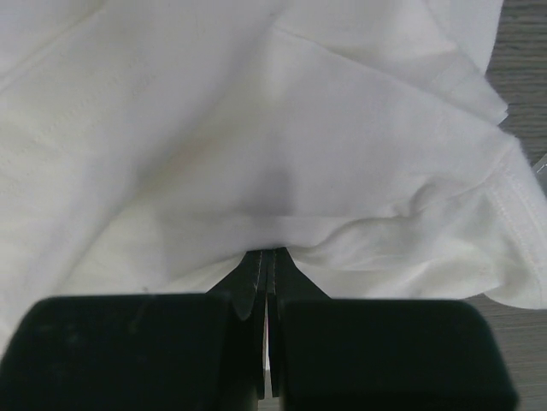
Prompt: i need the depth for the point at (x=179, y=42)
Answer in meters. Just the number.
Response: 0.102

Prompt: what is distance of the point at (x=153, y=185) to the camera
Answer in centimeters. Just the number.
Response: 12.5

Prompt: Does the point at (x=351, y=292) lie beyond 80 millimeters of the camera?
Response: yes

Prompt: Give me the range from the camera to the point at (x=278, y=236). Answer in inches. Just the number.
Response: 5.2

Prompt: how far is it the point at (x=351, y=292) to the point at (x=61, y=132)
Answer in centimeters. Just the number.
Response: 13.0

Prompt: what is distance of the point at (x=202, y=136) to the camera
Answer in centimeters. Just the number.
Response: 11.7

